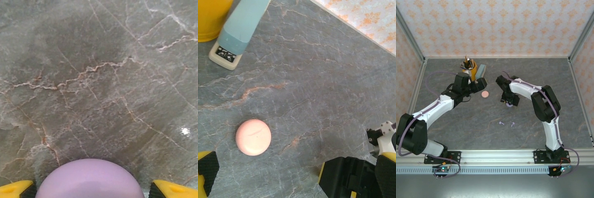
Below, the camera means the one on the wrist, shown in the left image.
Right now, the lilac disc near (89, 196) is 1.9 cm from the gripper tips.
